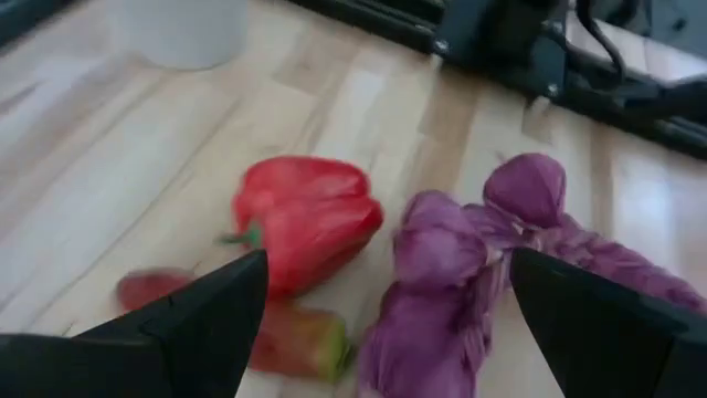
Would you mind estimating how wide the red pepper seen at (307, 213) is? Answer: approx. 7.3 centimetres
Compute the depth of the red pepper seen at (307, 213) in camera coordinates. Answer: approx. 17.7 centimetres
